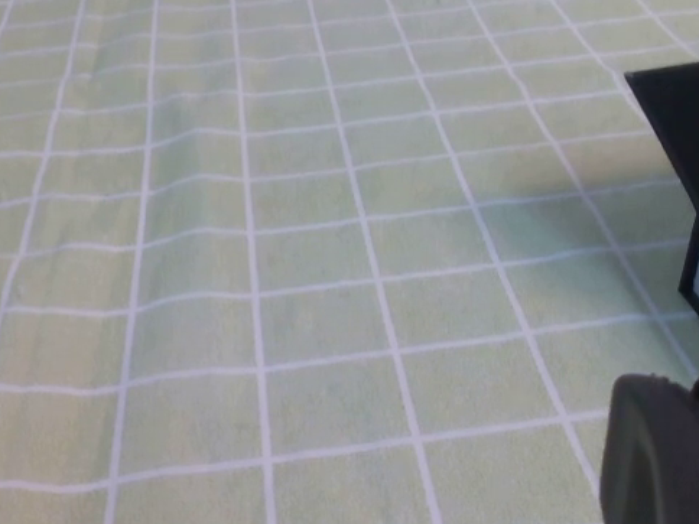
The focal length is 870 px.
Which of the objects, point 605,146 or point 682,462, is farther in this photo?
point 605,146

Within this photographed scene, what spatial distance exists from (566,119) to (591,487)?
0.216 m

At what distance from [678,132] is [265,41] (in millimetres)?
271

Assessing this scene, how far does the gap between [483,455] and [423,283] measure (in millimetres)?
84

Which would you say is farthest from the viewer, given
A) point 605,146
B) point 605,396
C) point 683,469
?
point 605,146

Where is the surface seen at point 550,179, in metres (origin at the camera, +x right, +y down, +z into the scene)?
(0.090, -0.037, 0.389)

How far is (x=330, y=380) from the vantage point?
30.4 cm

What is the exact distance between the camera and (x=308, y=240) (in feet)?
1.197

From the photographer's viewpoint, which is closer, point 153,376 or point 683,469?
point 683,469

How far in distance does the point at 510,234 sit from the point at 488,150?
64 millimetres

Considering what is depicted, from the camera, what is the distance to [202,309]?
0.334 meters

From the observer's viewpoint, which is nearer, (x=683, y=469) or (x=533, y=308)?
(x=683, y=469)

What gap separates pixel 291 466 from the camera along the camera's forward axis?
10.85 inches

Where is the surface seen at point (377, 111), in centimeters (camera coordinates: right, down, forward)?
(1.4, -7.7, 44.4)

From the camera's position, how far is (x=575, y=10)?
1.710 feet

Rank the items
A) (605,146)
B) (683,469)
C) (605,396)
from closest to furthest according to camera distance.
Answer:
(683,469), (605,396), (605,146)

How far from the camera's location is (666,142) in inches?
12.42

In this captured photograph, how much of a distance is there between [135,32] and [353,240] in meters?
0.248

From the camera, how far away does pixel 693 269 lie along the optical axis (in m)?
0.317

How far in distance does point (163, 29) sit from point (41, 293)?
0.241 m

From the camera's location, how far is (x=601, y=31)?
0.499m

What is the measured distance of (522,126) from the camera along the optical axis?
42.6cm

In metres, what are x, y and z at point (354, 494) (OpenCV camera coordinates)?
(0.002, 0.071, 0.267)
